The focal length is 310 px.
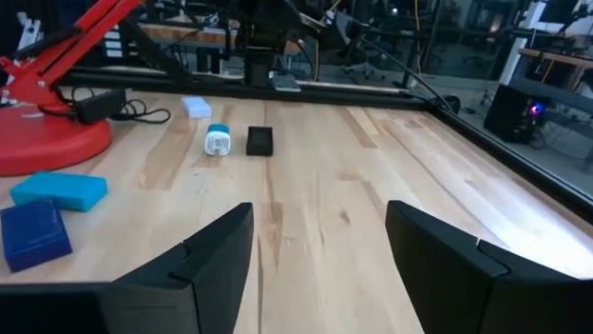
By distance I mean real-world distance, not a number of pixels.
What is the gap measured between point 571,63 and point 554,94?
27.5cm

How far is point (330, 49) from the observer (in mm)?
418

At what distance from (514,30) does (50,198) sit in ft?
14.227

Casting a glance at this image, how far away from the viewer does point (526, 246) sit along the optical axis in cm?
28.8

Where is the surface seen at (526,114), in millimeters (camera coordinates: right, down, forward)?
(2055, -468, 2737)

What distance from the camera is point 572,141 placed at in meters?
2.745

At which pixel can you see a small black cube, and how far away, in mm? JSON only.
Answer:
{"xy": [260, 141], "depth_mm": 403}

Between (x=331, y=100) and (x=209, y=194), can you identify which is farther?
(x=331, y=100)

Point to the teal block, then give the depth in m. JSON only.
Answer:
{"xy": [59, 188], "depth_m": 0.269}

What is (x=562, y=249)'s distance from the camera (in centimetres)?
28.9

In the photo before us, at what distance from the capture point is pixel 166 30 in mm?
1405

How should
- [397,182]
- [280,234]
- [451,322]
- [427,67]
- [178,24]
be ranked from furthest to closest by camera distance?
[427,67] > [178,24] > [397,182] > [280,234] > [451,322]

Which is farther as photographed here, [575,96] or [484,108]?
[484,108]

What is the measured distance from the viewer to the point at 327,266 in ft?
0.792

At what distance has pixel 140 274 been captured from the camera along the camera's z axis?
6.2 cm

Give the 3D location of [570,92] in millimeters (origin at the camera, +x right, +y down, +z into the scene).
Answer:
(2393, -646, 2661)

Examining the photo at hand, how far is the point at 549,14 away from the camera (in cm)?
312.8

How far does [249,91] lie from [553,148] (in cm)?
331.2

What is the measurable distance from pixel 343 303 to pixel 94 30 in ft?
1.138
